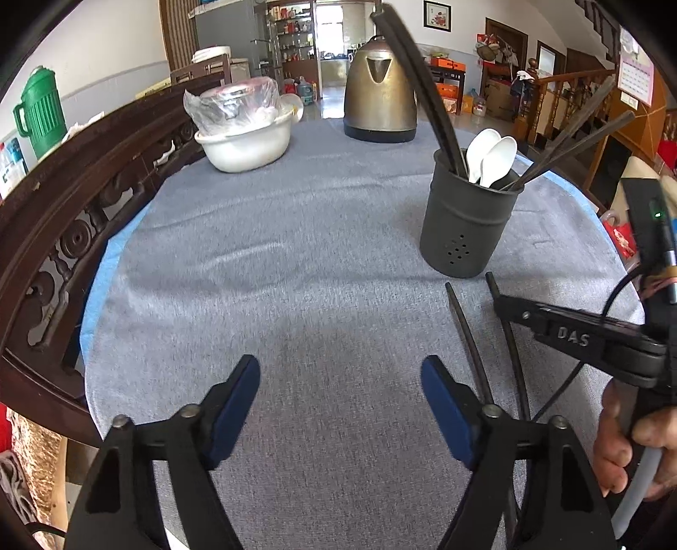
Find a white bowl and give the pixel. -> 245,143
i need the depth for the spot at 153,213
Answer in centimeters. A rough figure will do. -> 34 cm
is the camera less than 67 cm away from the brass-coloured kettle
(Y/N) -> Y
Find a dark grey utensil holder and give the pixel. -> 465,224
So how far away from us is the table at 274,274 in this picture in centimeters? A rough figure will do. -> 24 cm
